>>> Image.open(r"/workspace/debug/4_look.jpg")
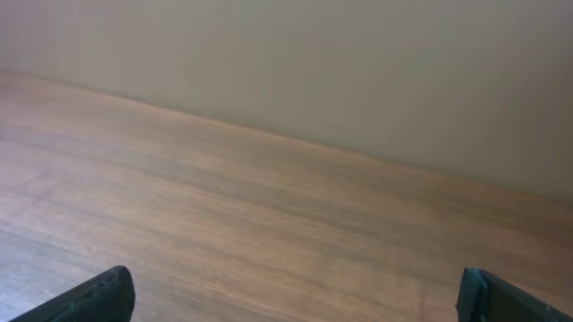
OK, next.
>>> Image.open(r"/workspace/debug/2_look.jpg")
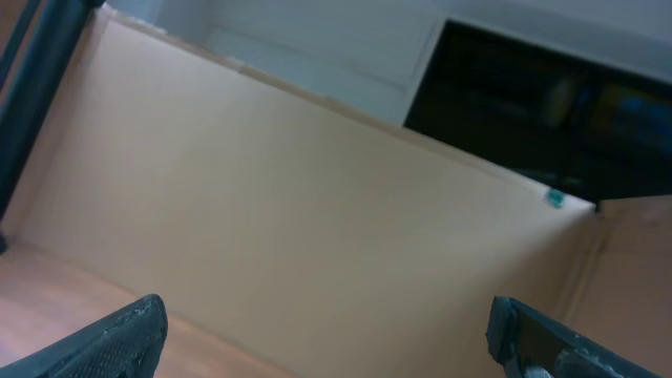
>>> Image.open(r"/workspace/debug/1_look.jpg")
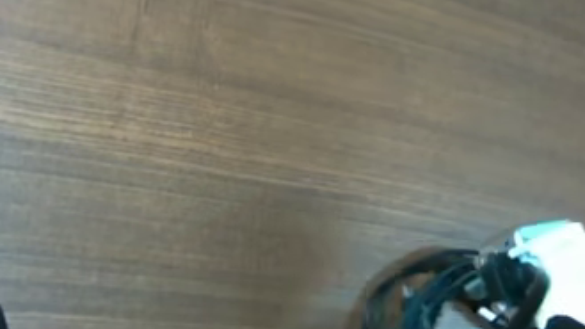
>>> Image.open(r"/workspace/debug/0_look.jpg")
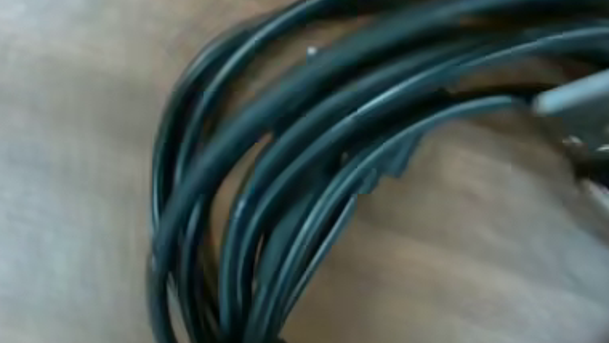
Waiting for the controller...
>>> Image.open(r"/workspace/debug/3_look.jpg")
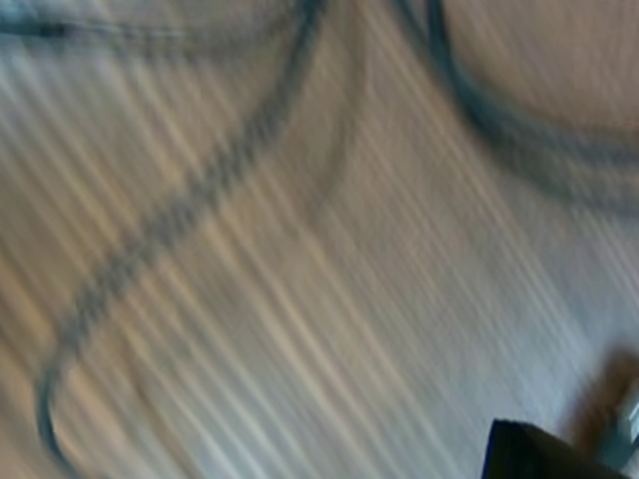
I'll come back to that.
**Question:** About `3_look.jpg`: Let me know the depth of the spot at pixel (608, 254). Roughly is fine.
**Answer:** 0.18 metres

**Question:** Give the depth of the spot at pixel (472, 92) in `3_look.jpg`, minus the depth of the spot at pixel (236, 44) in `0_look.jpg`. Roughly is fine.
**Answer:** 0.07 metres

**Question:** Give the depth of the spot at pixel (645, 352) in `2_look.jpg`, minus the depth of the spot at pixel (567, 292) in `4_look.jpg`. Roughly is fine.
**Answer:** 0.28 metres

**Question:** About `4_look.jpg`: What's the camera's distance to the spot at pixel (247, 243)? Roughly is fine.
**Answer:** 0.38 metres

